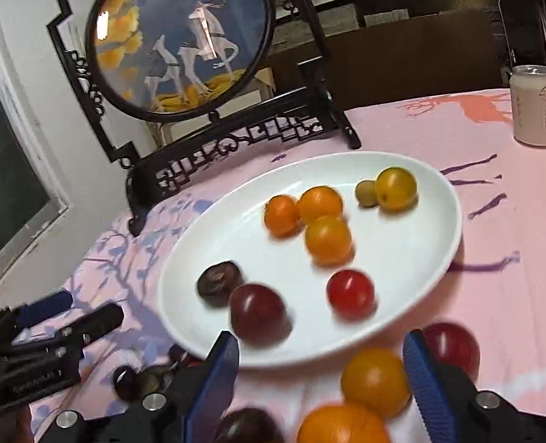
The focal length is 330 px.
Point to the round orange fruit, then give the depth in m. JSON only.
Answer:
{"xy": [374, 381], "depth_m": 0.132}

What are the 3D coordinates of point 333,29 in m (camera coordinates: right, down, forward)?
(0.192, -0.705, 1.036)

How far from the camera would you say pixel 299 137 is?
0.52 metres

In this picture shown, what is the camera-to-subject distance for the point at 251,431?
133 mm

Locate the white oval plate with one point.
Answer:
[440,247]

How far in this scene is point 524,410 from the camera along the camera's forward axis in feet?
0.33

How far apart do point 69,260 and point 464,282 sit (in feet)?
4.62

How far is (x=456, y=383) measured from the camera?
2.87 inches

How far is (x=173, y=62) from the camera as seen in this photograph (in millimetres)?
450

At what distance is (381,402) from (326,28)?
122.3 cm

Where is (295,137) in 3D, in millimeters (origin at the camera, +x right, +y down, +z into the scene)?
(33, -135, 518)

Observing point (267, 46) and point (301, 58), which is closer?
point (267, 46)

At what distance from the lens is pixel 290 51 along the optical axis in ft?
3.66

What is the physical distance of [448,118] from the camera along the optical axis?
41.2 centimetres

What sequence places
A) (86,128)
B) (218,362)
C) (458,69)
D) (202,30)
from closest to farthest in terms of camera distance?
(218,362)
(202,30)
(458,69)
(86,128)

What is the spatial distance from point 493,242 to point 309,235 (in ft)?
0.45

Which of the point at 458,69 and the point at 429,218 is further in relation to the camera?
the point at 458,69

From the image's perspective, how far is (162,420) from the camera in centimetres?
6.9

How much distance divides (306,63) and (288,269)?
1.098 ft
